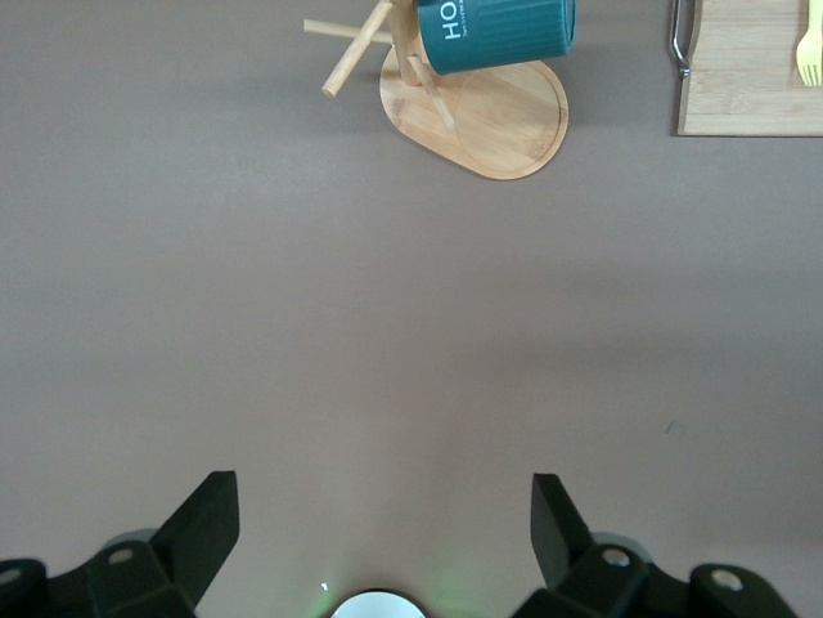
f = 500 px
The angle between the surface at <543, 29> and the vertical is 42°.
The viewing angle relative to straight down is 11°.
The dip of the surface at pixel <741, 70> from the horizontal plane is 1°.
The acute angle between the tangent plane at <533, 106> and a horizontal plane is 1°.
